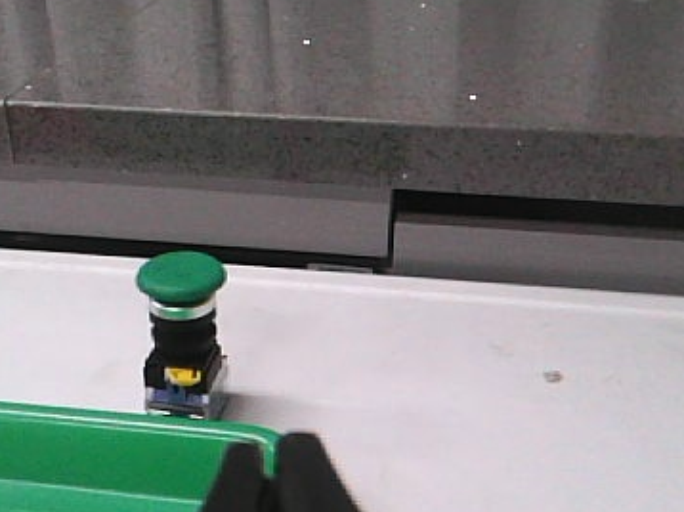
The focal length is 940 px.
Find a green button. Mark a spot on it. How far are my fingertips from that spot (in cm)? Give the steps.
Where the fingertips would meet: at (287, 511), depth ≈ 11.7 cm
Green button: at (178, 279), depth ≈ 39.2 cm
Forward = object depth − fingertip depth = 39.2 − 11.7 = 27.5 cm
Right of the fingertips ≈ -3.8 cm
Down from the fingertips ≈ -2.1 cm
Distance = √(forward² + right² + down²) = √(27.5² + (-3.8)² + (-2.1)²) = 27.8 cm
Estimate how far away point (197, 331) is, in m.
0.400
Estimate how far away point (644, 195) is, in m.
0.496
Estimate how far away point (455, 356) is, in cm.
47.7
